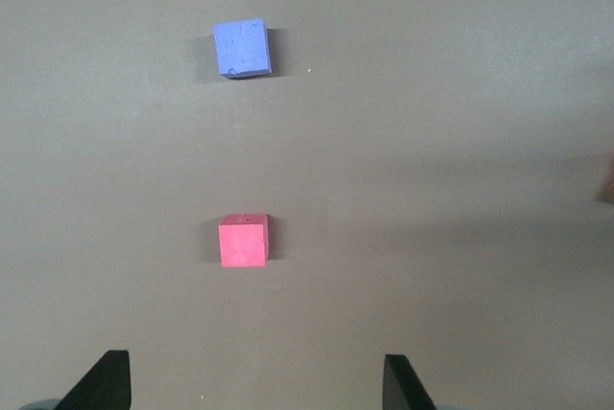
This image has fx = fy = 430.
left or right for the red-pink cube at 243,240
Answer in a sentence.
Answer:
From the hand's current position, the red-pink cube at 243,240 is to the left.
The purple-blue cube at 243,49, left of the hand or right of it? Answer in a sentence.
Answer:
With the gripper as reference, the purple-blue cube at 243,49 sits to the left.
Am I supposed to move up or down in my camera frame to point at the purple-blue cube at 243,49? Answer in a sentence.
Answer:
In this camera frame, the fingers aim at the purple-blue cube at 243,49 once they move up.
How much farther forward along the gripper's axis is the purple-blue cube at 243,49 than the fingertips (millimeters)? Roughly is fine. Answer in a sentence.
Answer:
The gripper's remaining advance to be level with the purple-blue cube at 243,49 is 376 millimeters.
